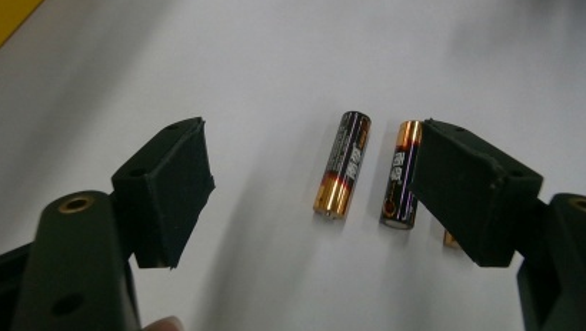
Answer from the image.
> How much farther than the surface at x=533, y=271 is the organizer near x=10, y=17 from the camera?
From the camera, the organizer near x=10, y=17 is more distant than the surface at x=533, y=271 by 8.8 centimeters.
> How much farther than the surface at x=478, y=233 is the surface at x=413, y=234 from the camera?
From the camera, the surface at x=413, y=234 is more distant than the surface at x=478, y=233 by 5.8 centimeters.
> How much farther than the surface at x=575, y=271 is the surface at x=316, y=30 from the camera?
From the camera, the surface at x=316, y=30 is more distant than the surface at x=575, y=271 by 11.9 centimeters.
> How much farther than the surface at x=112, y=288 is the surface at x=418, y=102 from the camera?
From the camera, the surface at x=418, y=102 is more distant than the surface at x=112, y=288 by 11.2 centimeters.
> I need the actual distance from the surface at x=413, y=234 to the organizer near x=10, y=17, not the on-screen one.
Measured in 3D, the distance from the surface at x=413, y=234 to the organizer near x=10, y=17 is 22.5 centimeters.
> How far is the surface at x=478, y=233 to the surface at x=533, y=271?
Measured point to point, the surface at x=478, y=233 and the surface at x=533, y=271 are 1.4 centimeters apart.
